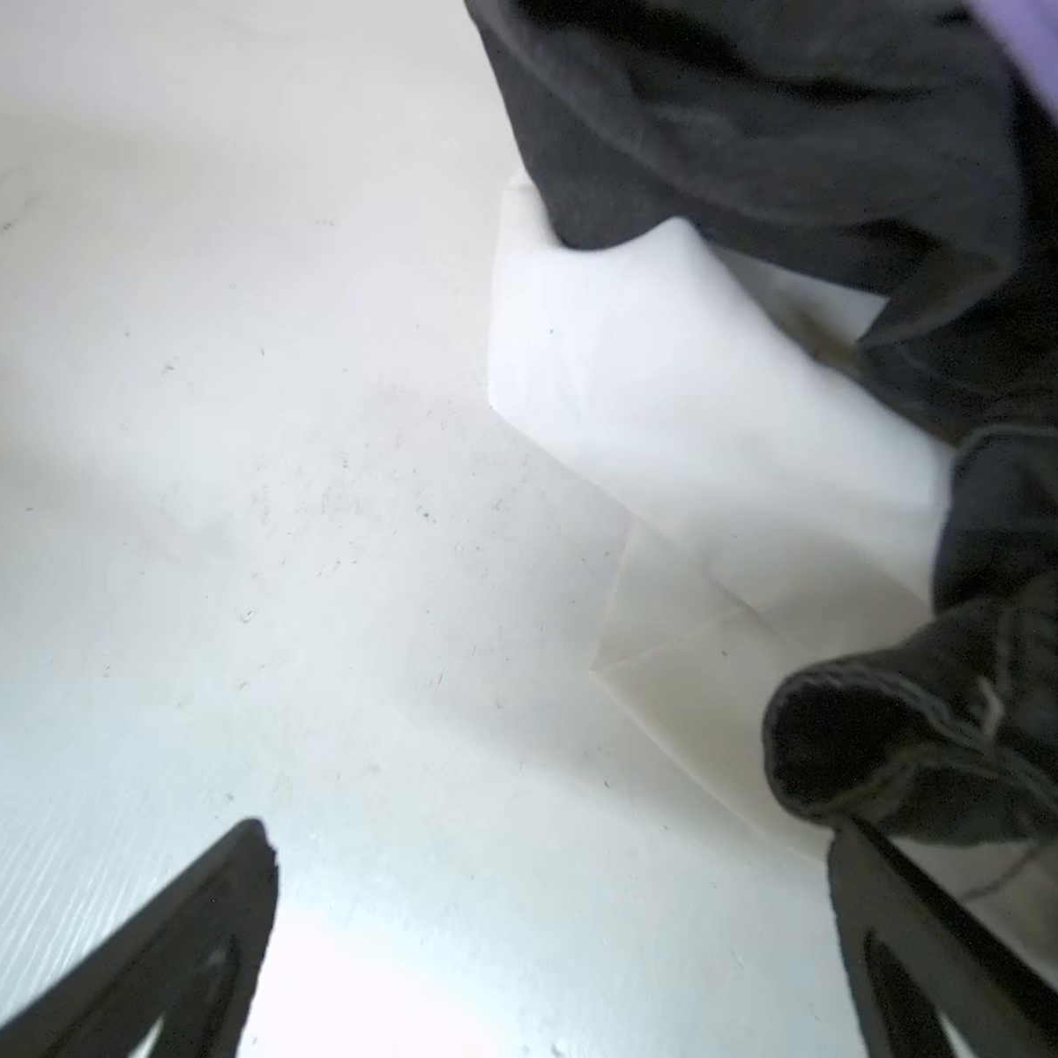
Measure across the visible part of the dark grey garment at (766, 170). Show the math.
True size ≈ 9.6 cm
Opposite edges: (528, 170), (1018, 170)
Size in pixels = 1018 - 528 = 490 px
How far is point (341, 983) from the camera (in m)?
0.17
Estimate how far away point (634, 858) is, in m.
0.17
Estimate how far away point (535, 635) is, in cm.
19.0
